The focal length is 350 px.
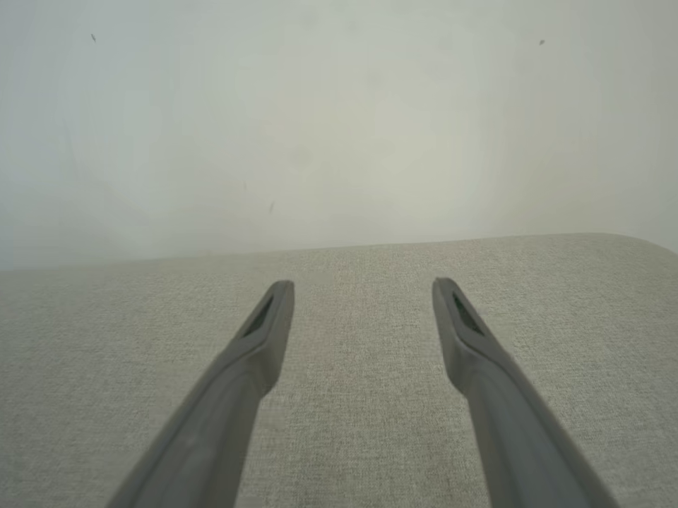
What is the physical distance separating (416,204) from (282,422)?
413 mm

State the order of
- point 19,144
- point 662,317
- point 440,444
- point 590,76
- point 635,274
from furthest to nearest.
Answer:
point 19,144 > point 590,76 > point 635,274 > point 662,317 > point 440,444

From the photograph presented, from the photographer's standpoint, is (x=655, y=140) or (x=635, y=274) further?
(x=655, y=140)

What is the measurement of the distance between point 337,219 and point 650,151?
473 millimetres

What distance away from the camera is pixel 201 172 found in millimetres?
543

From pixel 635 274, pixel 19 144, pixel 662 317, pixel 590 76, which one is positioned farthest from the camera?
pixel 19 144

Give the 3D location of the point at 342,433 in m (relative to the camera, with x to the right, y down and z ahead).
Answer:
(0.002, 0.094, 0.175)

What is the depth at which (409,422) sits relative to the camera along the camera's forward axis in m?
0.176

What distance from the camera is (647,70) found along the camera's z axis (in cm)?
42.7

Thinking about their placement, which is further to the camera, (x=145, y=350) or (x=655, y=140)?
(x=655, y=140)

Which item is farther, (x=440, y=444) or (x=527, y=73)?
(x=527, y=73)

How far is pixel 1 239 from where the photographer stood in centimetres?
62.2

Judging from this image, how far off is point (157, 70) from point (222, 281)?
13.19 inches

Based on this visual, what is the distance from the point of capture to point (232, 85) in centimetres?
49.1

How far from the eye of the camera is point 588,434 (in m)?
0.157

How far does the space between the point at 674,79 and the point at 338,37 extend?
454 mm

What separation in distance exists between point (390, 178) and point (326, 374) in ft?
1.213

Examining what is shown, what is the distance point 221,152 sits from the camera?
1.731ft

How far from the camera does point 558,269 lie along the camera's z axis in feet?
0.990

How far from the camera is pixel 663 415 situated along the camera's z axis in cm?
15.9

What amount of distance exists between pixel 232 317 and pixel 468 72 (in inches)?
16.69

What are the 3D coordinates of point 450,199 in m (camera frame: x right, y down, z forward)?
(0.171, -0.084, 0.522)

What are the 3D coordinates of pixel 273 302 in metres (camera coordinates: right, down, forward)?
(-0.018, 0.014, 0.100)
